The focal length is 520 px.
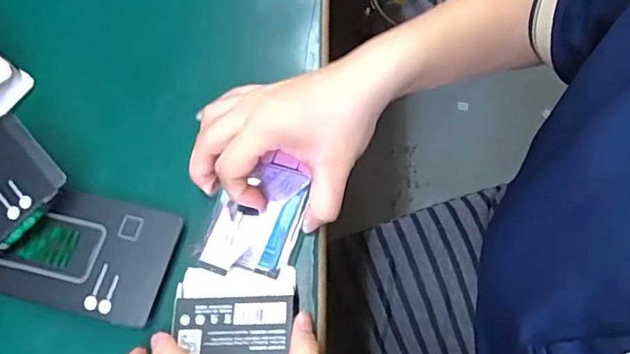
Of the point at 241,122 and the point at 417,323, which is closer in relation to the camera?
the point at 241,122

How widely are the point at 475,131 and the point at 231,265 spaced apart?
859 mm

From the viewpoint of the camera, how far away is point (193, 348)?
0.336 m

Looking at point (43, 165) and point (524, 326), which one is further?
point (43, 165)

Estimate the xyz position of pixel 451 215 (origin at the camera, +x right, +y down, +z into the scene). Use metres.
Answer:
(0.147, 0.042, 0.536)

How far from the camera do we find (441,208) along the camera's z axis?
552 mm

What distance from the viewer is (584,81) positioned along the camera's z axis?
0.261 metres

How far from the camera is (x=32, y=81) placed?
0.435m

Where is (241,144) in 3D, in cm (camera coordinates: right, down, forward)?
(-4.5, -2.1, 33.3)

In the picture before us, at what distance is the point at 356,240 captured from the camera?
558 millimetres

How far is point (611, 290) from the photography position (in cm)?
22.7

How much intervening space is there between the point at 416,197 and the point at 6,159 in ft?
2.720

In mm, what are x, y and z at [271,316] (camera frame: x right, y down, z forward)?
(-26, 89, 338)

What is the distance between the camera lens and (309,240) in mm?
364

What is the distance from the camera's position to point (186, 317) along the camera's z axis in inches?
13.52

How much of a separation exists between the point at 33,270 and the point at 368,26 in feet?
3.114

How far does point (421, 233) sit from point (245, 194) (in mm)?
239

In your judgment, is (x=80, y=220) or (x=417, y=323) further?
(x=417, y=323)

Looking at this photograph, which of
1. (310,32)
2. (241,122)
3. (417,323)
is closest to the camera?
(241,122)

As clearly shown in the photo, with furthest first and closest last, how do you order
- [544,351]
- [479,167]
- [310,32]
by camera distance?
[479,167]
[310,32]
[544,351]

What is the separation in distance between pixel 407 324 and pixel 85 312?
28.7 centimetres

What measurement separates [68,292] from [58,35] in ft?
0.734

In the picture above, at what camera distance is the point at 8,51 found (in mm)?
439
